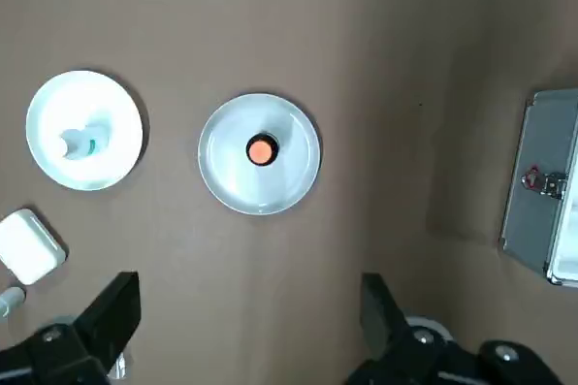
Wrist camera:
Still short of the gray plate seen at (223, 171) after the jaws advance 9 inches straight ahead?
Answer: yes
What distance along the pointing axis separates the jaws from the iodophor (inches)? Number only.
Answer: 13.2
If the gripper were to line up with the gray plate, would it shift left or right?
Answer: left
